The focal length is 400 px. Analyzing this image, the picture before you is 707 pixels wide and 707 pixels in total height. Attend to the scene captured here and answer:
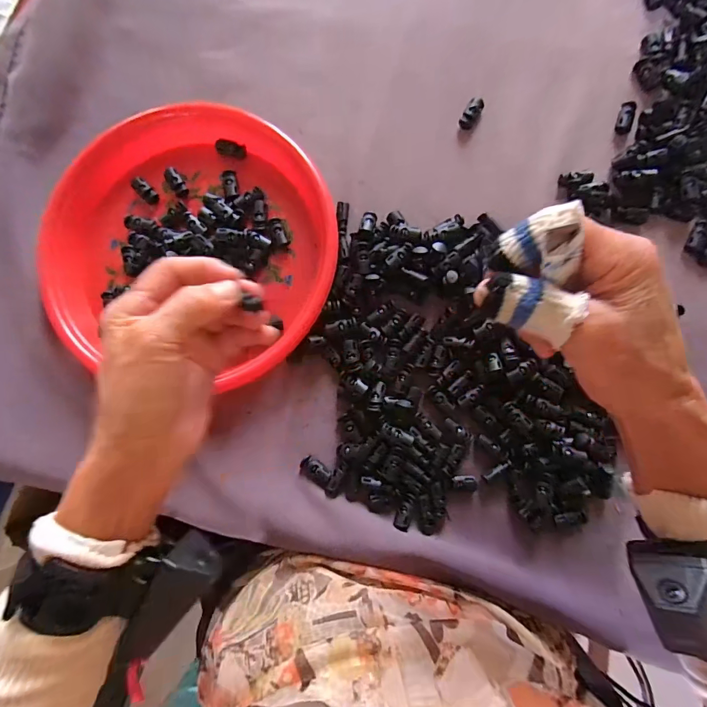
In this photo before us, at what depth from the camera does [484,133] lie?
37.7 centimetres

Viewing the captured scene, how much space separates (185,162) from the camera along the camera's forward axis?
0.378 metres

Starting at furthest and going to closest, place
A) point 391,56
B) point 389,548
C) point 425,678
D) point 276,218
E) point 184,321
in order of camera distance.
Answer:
point 391,56
point 276,218
point 389,548
point 425,678
point 184,321

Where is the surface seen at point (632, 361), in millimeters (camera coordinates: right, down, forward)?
(124, 4, 179)

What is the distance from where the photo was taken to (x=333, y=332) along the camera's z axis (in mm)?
349

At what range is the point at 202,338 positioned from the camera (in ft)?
0.810

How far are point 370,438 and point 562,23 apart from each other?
0.441m

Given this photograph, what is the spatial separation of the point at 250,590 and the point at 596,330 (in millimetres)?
327

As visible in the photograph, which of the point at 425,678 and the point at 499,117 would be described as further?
the point at 499,117

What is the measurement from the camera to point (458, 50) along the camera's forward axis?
1.295 feet

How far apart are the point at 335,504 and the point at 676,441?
0.781 feet

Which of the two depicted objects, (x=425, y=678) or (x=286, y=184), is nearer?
(x=425, y=678)

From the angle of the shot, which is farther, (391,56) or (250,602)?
(391,56)

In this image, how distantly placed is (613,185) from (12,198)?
1.836 feet

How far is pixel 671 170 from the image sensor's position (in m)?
0.348

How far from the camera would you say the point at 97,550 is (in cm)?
20.5

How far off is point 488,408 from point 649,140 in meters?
0.283

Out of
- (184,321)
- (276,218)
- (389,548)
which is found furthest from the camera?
(276,218)

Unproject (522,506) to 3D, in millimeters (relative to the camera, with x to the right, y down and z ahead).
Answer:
(138, 125, 329)

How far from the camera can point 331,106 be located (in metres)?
0.397

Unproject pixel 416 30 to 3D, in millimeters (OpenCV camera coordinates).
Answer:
(64, -325, 404)

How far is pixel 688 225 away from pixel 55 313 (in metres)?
0.557

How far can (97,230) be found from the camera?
1.221 feet
